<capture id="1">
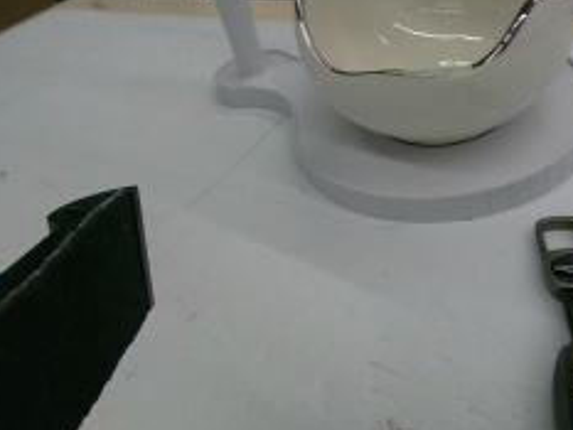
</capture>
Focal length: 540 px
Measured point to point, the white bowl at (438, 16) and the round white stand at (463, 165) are 10.0 centimetres apart.
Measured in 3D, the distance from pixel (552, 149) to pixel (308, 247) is 12.8 centimetres.
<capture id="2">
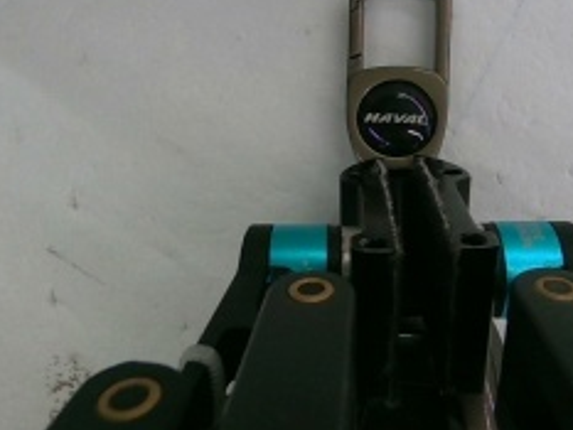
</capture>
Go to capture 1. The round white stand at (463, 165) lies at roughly 25.3 centimetres from the camera.
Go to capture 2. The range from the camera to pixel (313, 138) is 11.8 centimetres.
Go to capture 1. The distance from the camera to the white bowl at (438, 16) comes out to 29.5 centimetres.
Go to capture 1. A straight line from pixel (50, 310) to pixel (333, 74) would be 18.5 centimetres long.
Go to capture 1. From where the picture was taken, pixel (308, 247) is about 25.9 centimetres away.
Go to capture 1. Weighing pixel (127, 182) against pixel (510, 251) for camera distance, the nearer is pixel (510, 251).
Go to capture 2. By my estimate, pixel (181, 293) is 12.1 centimetres from the camera.
